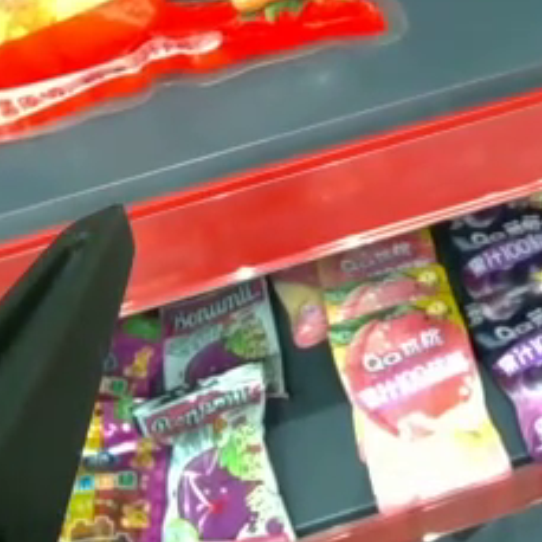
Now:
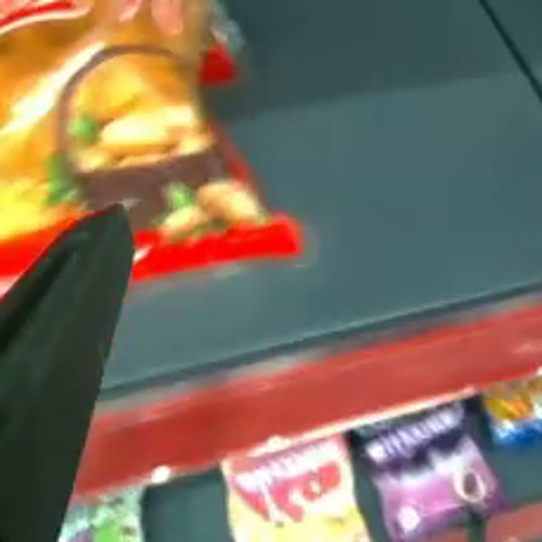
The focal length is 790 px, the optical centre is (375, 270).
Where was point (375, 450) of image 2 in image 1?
[505, 362]
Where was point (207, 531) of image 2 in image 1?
[334, 449]
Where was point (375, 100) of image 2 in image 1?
out of view
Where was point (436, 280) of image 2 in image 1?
out of view
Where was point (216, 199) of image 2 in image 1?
out of view
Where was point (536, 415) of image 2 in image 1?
out of view
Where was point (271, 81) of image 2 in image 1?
out of view
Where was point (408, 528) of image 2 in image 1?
out of view
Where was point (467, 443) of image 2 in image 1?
out of view
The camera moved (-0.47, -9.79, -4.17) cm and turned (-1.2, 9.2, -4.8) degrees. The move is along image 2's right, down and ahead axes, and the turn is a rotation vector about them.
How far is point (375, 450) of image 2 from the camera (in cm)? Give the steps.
Match in image 1: (505, 362)
Lens distortion: small
With the camera's turn undone = (505, 362) rotated by (1.2, -9.2, 4.8) degrees = (370, 349)
Disparity in y = 349 - 450 = -101 px
Pixels from centre = 349 - 270 = 79 px
Depth = (focal length * move down - pixels from centre * move ahead) / disparity = (790 * (-9.79) - 79 * (-4.17)) / (-101) = (-7734.1 - (-329.43)) / (-101) = -7404.67 / (-101) = 73.3 cm
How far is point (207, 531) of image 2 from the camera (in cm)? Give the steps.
Match in image 1: (334, 449)
Lens distortion: small
With the camera's turn undone = (334, 449) rotated by (1.2, -9.2, 4.8) degrees = (191, 426)
Disparity in y = 426 - 531 = -105 px
Pixels from centre = 426 - 270 = 156 px
Depth = (focal length * move down - pixels from centre * move ahead) / disparity = (790 * (-9.79) - 156 * (-4.17)) / (-105) = (-7734.1 - (-650.52)) / (-105) = -7083.58 / (-105) = 67.5 cm
